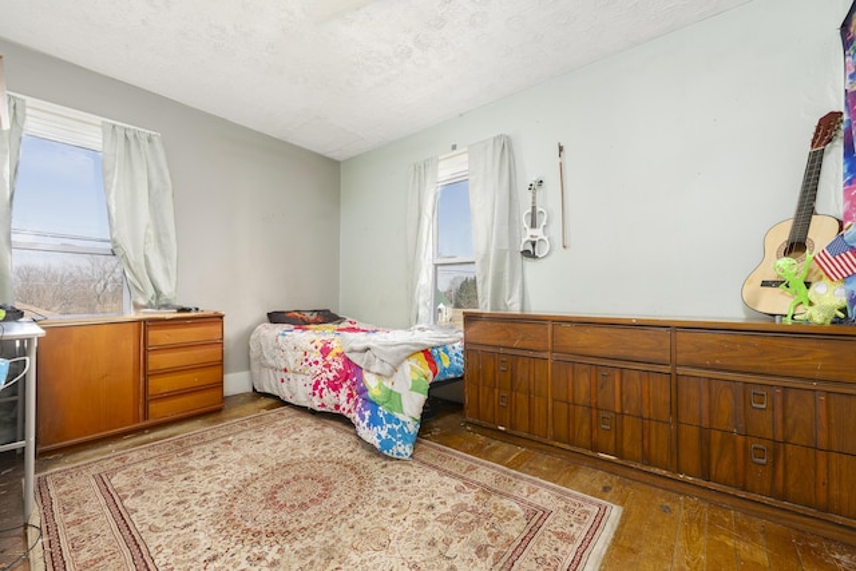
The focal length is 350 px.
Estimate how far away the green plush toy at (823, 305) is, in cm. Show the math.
Endpoints: (794, 312), (846, 312)
Physical span ~ 22.4 cm
Apparent span = 846 - 794 = 52 px
Depth = focal length * physical span / apparent span = 350 * 22.4 / 52 = 150.8 cm
